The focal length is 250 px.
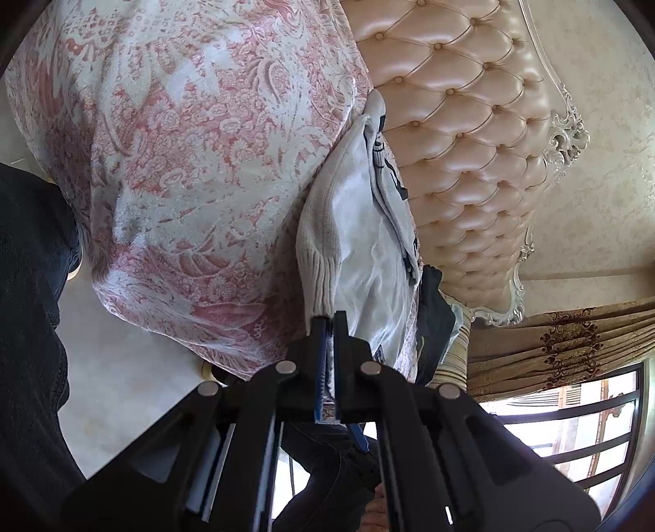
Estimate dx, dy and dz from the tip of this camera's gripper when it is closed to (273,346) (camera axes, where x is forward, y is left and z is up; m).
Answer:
(0.035, 0.039, -0.025)

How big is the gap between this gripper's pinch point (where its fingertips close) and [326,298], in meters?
0.015

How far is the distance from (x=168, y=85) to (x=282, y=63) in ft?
0.324

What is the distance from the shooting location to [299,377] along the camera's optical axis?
7.8 centimetres

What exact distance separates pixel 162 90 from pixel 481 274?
1.256m

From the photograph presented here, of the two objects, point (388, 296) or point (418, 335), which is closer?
point (388, 296)

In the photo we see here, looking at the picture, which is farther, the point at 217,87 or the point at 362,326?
the point at 362,326

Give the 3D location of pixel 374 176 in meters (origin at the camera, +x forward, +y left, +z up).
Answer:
(0.334, -0.061, 0.114)

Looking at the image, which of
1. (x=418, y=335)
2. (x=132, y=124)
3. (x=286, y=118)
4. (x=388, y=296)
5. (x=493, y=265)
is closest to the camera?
(x=132, y=124)

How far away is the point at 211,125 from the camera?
0.359 feet

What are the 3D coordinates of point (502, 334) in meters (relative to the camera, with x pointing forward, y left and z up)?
(1.181, -0.998, -0.441)

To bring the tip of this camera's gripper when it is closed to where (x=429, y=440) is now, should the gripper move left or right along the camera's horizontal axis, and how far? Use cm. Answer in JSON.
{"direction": "right", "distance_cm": 2.5}

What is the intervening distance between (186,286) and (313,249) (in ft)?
0.257

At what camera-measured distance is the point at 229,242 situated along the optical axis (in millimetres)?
134

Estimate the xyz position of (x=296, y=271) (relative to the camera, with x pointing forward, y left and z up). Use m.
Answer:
(0.172, 0.023, -0.008)

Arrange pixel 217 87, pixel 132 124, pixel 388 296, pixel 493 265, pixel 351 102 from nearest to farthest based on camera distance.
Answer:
1. pixel 132 124
2. pixel 217 87
3. pixel 351 102
4. pixel 388 296
5. pixel 493 265

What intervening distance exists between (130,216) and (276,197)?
9.1cm

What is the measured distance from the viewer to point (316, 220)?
16.7 centimetres

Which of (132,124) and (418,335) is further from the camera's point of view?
(418,335)

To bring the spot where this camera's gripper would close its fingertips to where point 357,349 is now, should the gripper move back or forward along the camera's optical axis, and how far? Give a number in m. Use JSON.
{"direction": "back", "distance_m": 0.037}

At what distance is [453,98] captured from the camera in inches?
20.06

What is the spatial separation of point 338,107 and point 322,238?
0.485 feet

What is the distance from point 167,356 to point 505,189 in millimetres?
1131

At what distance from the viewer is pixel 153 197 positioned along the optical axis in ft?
0.316

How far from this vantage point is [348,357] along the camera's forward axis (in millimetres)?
89

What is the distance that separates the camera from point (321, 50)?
0.669 ft

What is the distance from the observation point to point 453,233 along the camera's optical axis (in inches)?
35.00
